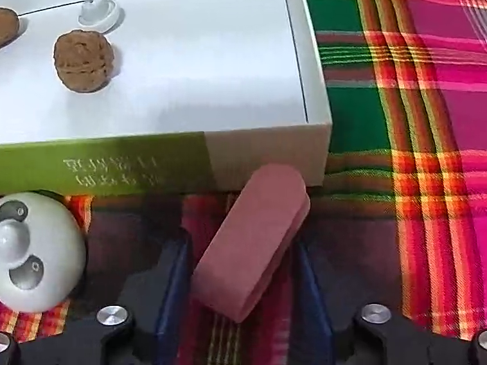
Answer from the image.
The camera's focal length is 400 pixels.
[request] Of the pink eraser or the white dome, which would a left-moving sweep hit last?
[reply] The white dome.
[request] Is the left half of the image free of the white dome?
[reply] No.
